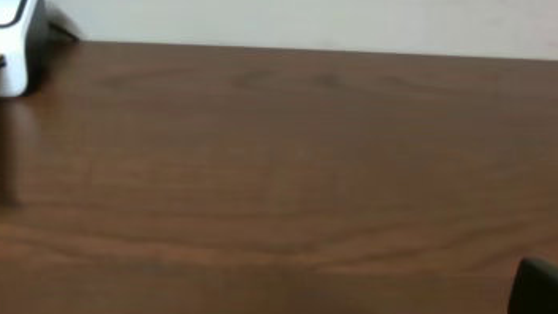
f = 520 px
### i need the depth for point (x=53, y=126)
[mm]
Approx. 436 millimetres

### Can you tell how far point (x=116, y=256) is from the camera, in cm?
Approx. 32.0 centimetres

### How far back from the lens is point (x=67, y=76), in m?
Approx. 0.511 metres

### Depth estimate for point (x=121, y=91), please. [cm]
Approx. 49.3 centimetres

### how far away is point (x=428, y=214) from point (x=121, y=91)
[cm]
Approx. 30.4 centimetres

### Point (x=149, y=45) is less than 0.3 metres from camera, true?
No

